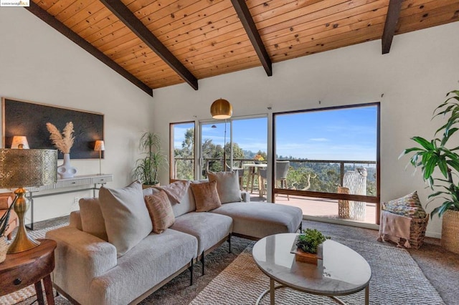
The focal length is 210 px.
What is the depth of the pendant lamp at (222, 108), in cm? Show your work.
Edges: (209, 108), (232, 108)
Real size ≈ 31.3 cm
Apparent size = 232 - 209 = 23 px
Distance = focal length · real size / apparent size = 210 · 31.3 / 23 = 285.8 cm
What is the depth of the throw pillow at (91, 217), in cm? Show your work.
Edges: (95, 198), (102, 240)
Real size ≈ 35.5 cm
Apparent size = √((102 - 95)² + (240 - 198)²) = 43 px
Distance = focal length · real size / apparent size = 210 · 35.5 / 43 = 173.4 cm
